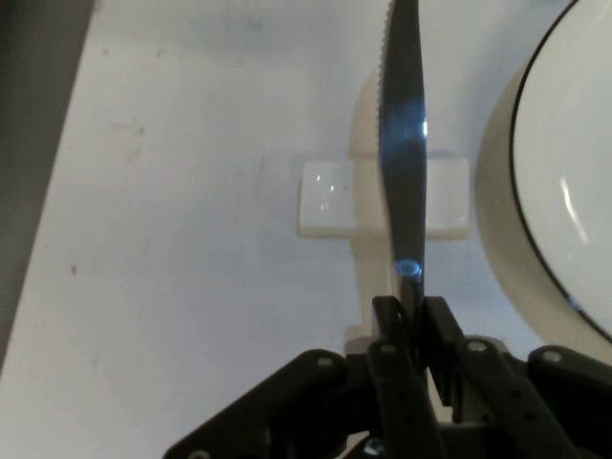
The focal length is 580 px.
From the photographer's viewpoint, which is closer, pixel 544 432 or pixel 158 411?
pixel 544 432

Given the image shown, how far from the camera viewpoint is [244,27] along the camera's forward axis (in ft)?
0.998

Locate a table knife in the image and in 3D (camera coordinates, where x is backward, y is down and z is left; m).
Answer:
[404,143], at (-0.167, -0.025, -0.028)

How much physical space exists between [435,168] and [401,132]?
8.9cm

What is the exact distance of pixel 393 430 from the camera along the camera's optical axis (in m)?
0.097

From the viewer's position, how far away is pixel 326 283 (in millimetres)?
266

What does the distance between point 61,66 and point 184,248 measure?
15.1 cm

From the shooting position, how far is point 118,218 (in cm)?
29.4

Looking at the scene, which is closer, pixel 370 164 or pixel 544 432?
pixel 544 432

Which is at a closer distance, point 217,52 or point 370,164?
point 370,164

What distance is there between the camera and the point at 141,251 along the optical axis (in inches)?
11.34

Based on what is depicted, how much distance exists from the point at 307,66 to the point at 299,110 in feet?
0.077

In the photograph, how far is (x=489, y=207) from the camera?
0.259 metres

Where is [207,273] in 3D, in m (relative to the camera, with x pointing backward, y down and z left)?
(-0.279, 0.021, 0.048)

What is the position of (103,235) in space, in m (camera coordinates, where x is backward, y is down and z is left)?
(-0.294, 0.003, 0.103)

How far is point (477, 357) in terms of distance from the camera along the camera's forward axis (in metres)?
0.130

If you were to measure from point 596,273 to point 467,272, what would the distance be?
50 millimetres

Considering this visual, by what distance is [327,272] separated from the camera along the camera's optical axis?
0.877 ft
